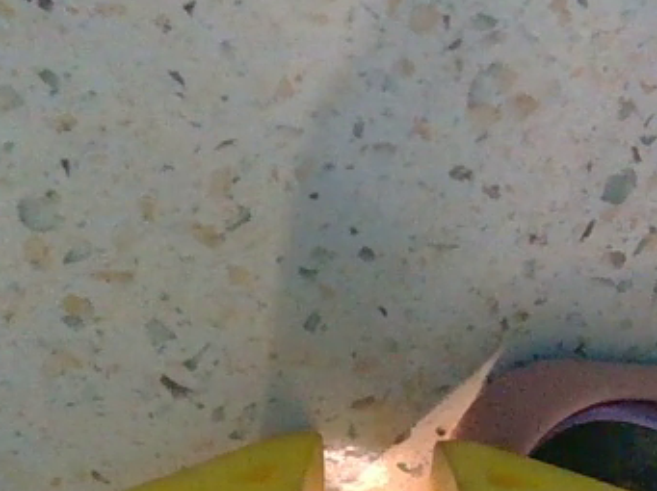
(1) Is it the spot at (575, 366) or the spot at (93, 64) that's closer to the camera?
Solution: the spot at (93, 64)
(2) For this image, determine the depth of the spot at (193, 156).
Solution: 0.077 meters
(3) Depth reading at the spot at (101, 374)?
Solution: 0.083 meters
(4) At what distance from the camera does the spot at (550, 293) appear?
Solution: 0.095 meters
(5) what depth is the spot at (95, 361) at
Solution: 0.082 meters
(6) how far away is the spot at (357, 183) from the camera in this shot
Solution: 0.083 meters
